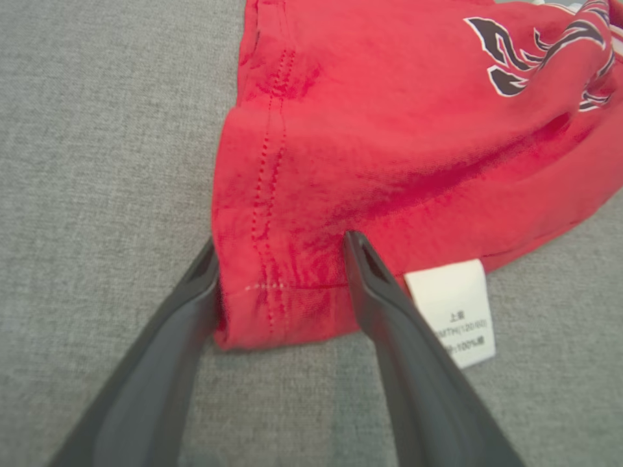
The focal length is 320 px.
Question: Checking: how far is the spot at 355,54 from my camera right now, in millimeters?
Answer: 170 millimeters.

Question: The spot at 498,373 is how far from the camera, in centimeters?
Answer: 11.0 centimeters.

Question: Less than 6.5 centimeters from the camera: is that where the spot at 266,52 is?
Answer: No.

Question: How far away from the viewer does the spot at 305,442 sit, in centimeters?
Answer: 8.6 centimeters.

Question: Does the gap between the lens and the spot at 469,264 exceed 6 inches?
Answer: No.

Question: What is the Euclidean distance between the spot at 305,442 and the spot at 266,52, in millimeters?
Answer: 146 millimeters.

